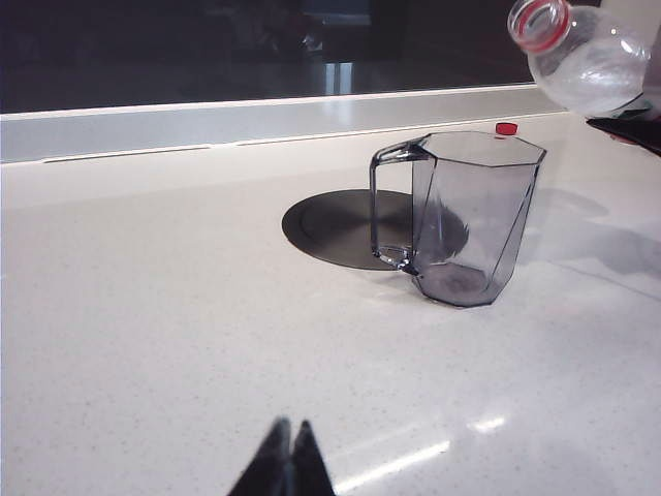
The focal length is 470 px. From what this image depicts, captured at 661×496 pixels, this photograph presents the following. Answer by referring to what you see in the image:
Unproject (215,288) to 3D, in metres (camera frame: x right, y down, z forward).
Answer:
(-0.088, 0.028, 0.333)

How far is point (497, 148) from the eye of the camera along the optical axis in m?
0.318

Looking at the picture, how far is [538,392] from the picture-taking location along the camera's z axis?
0.838 ft

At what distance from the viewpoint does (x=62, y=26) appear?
20.94 inches

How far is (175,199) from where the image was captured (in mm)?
471

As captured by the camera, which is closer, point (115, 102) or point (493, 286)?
point (493, 286)

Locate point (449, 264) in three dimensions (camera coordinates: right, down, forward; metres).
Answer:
(0.074, 0.010, 0.313)

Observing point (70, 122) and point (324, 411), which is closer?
point (324, 411)

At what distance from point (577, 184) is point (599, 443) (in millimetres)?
393

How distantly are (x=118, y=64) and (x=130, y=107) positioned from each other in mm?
51

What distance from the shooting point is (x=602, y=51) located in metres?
0.287

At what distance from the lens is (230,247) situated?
0.388 m

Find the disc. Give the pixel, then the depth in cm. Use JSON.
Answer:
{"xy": [333, 224], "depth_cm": 43.0}

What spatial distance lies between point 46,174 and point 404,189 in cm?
39.9

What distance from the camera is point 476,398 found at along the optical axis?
0.249 m

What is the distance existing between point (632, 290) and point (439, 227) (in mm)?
165

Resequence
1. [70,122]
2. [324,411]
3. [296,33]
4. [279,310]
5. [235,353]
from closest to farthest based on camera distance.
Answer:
[324,411] < [235,353] < [279,310] < [70,122] < [296,33]

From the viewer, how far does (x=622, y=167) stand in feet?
1.999
